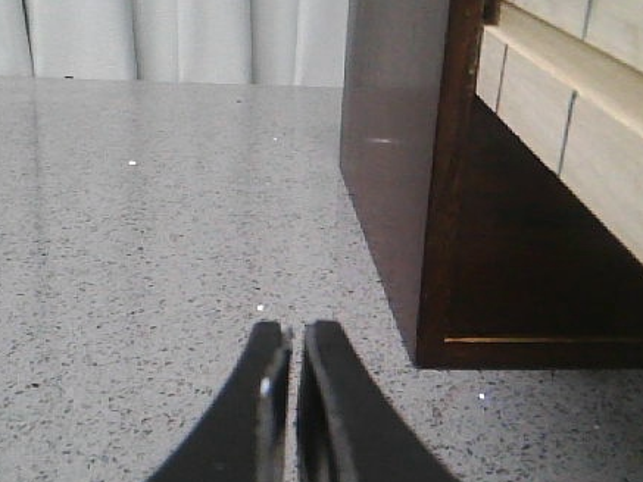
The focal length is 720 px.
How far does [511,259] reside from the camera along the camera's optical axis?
28.6 centimetres

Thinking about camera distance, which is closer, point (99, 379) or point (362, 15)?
point (99, 379)

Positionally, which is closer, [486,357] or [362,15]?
[486,357]

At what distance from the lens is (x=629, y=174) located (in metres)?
0.15

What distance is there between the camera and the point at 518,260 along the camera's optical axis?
28.6 centimetres

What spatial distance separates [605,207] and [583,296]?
13.9cm

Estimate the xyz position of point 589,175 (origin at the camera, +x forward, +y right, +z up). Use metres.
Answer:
(0.173, 0.063, 0.016)

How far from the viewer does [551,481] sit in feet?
0.83

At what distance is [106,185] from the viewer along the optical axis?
18.56 inches

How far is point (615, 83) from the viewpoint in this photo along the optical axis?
0.16m

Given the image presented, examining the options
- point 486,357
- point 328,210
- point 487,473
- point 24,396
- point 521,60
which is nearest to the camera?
point 521,60

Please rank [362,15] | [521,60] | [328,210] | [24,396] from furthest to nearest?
1. [328,210]
2. [362,15]
3. [24,396]
4. [521,60]

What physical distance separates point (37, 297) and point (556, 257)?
0.23m

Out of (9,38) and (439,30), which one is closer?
(439,30)

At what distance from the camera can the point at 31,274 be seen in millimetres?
360

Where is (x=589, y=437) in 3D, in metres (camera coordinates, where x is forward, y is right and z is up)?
(0.272, 0.095, -0.069)

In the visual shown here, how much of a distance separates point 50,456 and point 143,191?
23.9cm

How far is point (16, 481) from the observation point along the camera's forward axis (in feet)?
0.78

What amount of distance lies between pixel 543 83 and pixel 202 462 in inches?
6.18

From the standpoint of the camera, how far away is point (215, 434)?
0.08 m

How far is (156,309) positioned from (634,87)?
9.41 inches

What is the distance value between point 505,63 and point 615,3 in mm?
70

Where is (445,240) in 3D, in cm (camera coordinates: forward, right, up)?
(27.8, 4.7, 0.0)
